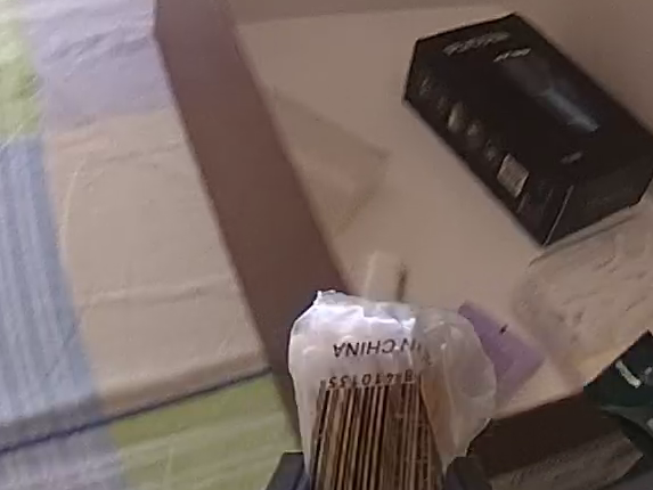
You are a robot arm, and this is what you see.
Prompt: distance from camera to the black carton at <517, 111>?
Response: 42.2 centimetres.

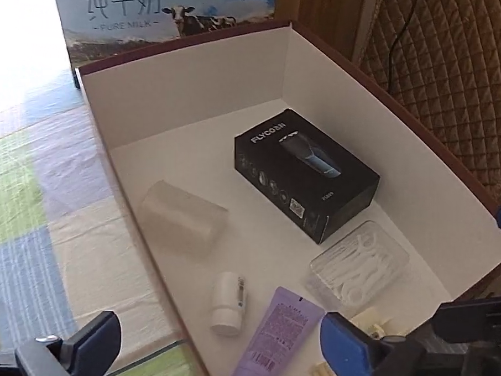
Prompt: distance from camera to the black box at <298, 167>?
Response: 37.2 centimetres.

